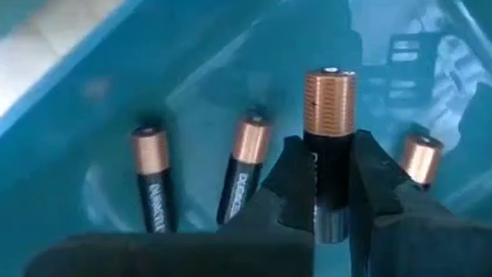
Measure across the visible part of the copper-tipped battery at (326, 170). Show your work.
Real size ~ 4.5 cm
Edge pixels: (324, 243), (331, 68)
Size in the image = sqrt((331 - 324)**2 + (243 - 68)**2) = 175 px
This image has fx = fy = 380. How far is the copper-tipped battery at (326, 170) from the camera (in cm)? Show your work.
Distance = focal length * real size / size in the image = 380 * 4.5 / 175 = 9.8 cm
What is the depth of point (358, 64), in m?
0.146
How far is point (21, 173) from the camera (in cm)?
11.4
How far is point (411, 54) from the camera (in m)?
0.144
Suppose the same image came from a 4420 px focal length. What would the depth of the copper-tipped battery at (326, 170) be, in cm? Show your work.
Distance = focal length * real size / size in the image = 4420 * 4.5 / 175 = 113.7 cm
